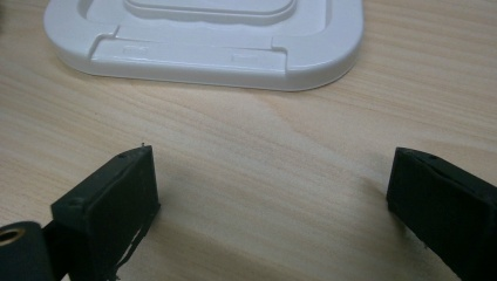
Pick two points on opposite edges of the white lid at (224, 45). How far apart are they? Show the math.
True size ~ 14.6 cm
Endpoints: (54, 45), (359, 45)
Size in pixels = 359 - 54 = 305 px
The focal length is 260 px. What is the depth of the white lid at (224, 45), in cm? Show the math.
Distance from the camera = focal length * true size / size in pixels = 260 * 14.6 / 305 = 12.4 cm
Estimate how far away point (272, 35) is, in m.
0.13
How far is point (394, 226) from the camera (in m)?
0.09
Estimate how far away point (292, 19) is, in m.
0.14
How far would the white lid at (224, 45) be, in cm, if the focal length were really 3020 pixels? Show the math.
Distance from the camera = focal length * true size / size in pixels = 3020 * 14.6 / 305 = 144.6 cm
